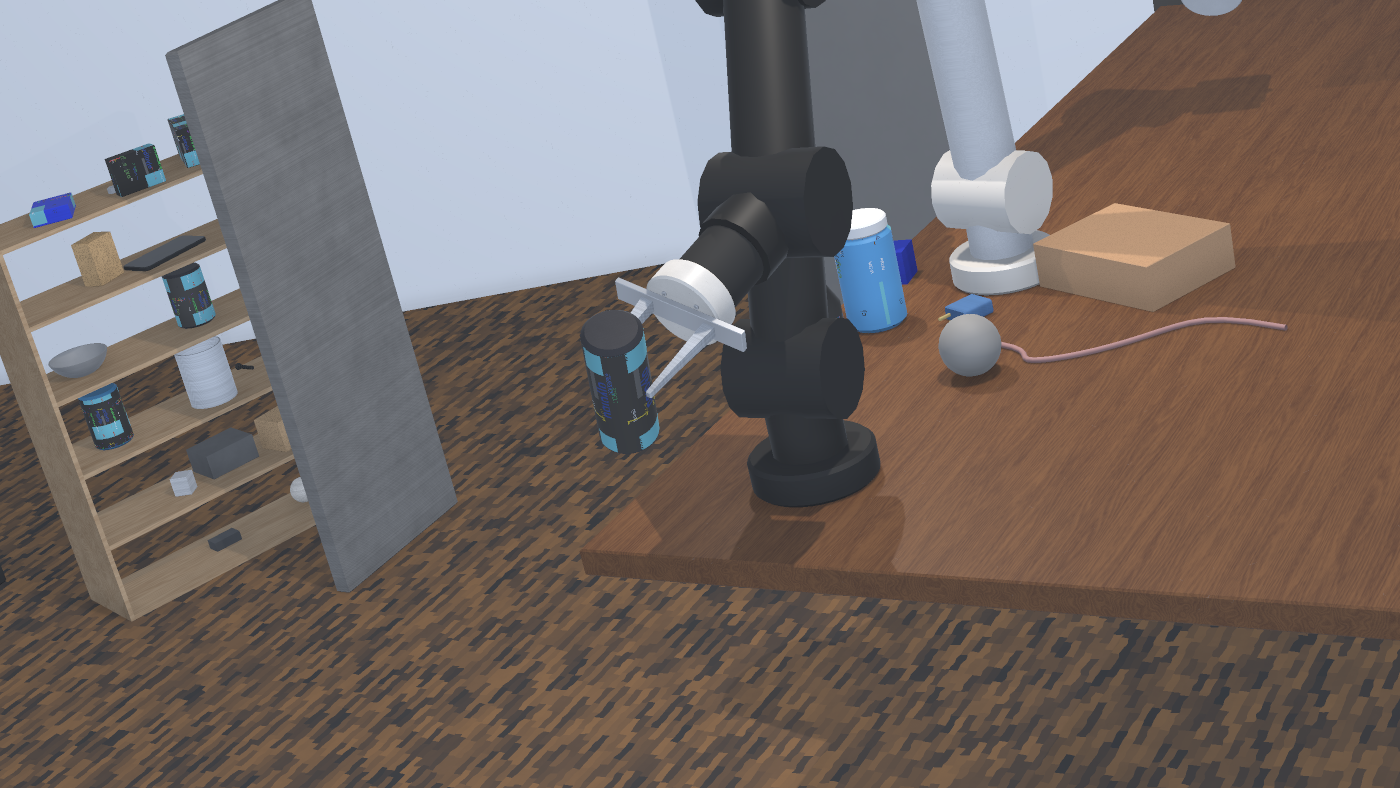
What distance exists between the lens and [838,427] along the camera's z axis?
2112 millimetres

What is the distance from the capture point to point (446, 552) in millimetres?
4012

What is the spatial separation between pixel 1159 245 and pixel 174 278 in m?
2.244

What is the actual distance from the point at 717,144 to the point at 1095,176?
7.810 feet

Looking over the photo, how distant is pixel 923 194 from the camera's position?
4160 mm

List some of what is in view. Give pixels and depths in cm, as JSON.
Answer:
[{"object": "box", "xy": [1135, 256], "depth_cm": 236.7}]

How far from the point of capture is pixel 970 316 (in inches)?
89.79

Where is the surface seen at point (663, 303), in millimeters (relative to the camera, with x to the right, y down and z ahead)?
(-32, -79, 1877)

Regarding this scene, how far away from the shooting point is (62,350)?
17.876 feet

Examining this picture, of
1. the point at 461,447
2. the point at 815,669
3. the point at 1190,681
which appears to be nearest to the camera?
the point at 1190,681

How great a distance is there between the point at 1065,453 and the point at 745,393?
0.316 m

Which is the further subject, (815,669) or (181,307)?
(181,307)

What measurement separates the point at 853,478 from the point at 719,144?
10.148 ft

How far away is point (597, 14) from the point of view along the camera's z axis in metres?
5.005

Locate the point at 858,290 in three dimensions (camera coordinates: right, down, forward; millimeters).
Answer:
(181, -118, 2450)

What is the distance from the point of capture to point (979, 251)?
8.246ft

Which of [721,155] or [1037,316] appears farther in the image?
[1037,316]

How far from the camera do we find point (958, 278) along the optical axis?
2.524m
